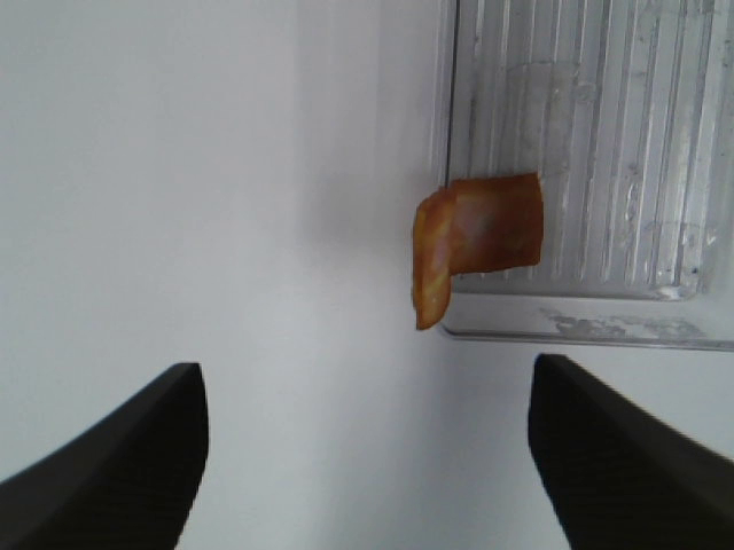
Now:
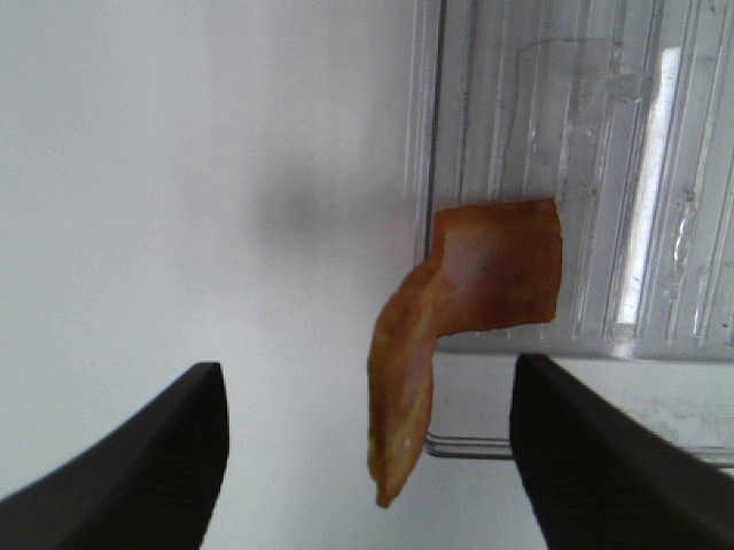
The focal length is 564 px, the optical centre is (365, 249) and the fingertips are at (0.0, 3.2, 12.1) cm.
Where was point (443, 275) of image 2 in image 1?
[456, 226]
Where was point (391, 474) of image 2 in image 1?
[425, 312]
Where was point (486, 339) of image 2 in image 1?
[490, 281]
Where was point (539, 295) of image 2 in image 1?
[527, 244]
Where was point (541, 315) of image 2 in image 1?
[529, 259]
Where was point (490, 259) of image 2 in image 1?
[490, 220]
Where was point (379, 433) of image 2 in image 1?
[419, 280]
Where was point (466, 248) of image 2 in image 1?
[473, 209]
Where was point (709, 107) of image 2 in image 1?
[644, 107]
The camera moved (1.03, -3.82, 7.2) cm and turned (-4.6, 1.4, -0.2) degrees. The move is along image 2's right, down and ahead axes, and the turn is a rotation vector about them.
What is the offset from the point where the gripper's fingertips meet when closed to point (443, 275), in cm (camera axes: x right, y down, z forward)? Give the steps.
Match in image 1: (456, 226)
Lens distortion: small
With the camera's turn undone = (456, 226) rotated by (4.6, -1.4, 0.2) degrees = (443, 181)
Shift in y = 181 - 275 = -94 px
Pixels from centre = 181 - 249 = -68 px
Depth = (focal length · move down - pixels from centre · move ahead) / shift = (564 · (-3.82) - (-68) · 7.2) / (-94) = (-2154.48 - (-489.6)) / (-94) = -1664.88 / (-94) = 17.7 cm
Right of the camera = (x - centre x) · depth / focal length = (443 - 365) · 17.7 / 564 = 2.4 cm
Down from the camera = (y - centre y) · depth / focal length = (275 - 249) · 17.7 / 564 = 0.8 cm
Offset = (right, down, depth) - fingertips = (2.4, 0.8, 17.7) - (0.0, 3.2, 12.1) = (2.4, -2.4, 5.6) cm
Between the fingers? no
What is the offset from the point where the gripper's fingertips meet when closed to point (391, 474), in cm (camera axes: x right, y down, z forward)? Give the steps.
Match in image 1: (425, 312)
Lens distortion: small
With the camera's turn undone = (425, 312) rotated by (4.6, -1.4, 0.2) degrees = (411, 267)
Shift in y = 267 - 474 = -207 px
Pixels from centre = 267 - 249 = 18 px
Depth = (focal length · move down - pixels from centre · move ahead) / shift = (564 · (-3.82) - 18 · 7.2) / (-207) = (-2154.48 - 129.6) / (-207) = -2284.08 / (-207) = 11.0 cm
Right of the camera = (x - centre x) · depth / focal length = (391 - 365) · 11.0 / 564 = 0.5 cm
Down from the camera = (y - centre y) · depth / focal length = (474 - 249) · 11.0 / 564 = 4.4 cm
Offset = (right, down, depth) - fingertips = (0.5, 4.4, 11.0) - (0.0, 3.2, 12.1) = (0.5, 1.2, -1.1) cm
Between the fingers? yes
